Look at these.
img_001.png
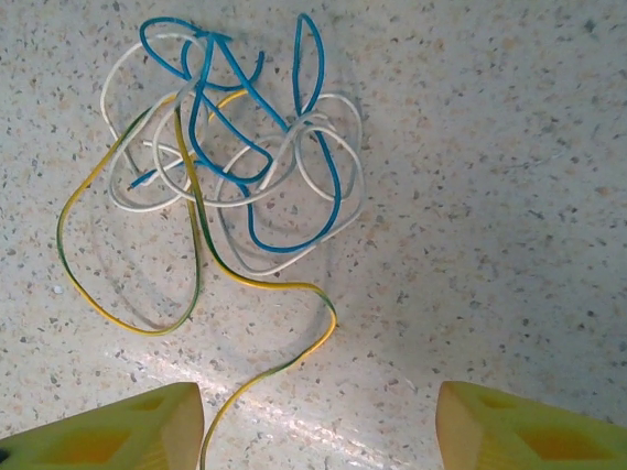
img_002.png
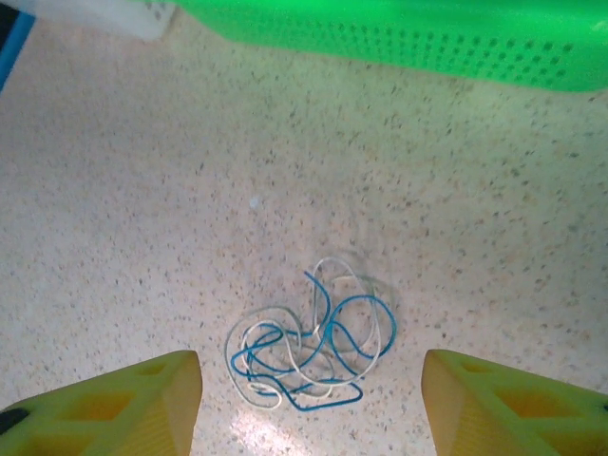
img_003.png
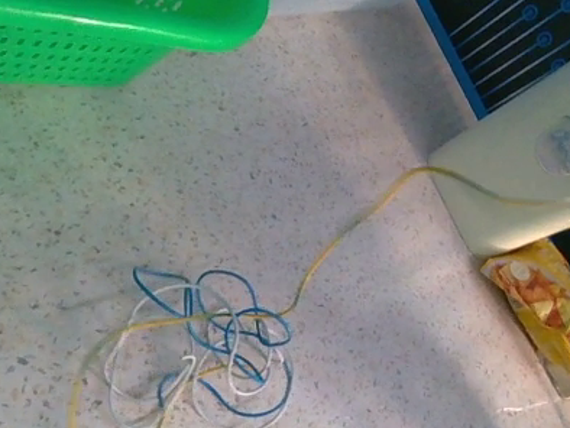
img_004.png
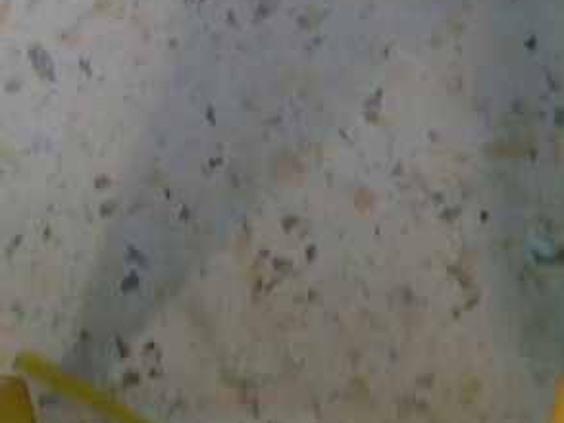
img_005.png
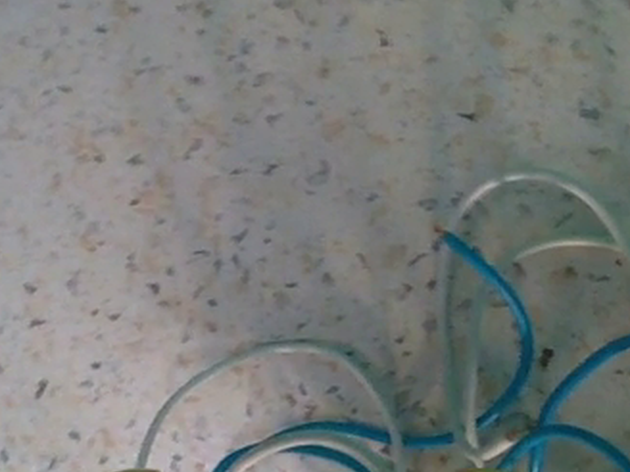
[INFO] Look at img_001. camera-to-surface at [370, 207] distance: 162 millimeters.
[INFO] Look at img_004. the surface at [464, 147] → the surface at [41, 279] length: 55 millimeters.
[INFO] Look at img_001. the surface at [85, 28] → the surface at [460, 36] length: 160 millimeters.
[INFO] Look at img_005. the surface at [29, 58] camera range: 164 millimeters.
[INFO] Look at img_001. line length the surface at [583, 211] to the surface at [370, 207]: 73 millimeters.
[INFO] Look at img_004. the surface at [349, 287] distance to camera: 97 millimeters.
